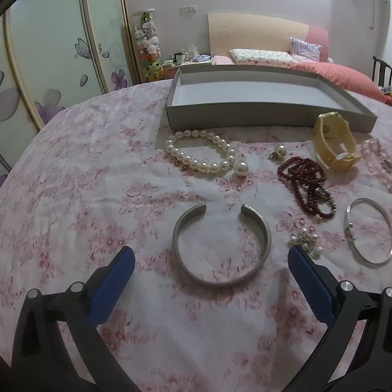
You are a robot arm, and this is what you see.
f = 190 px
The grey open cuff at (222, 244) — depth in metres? 0.124 m
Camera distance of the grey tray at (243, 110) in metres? 0.188 m
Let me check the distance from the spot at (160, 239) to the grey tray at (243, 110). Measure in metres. 0.161 m
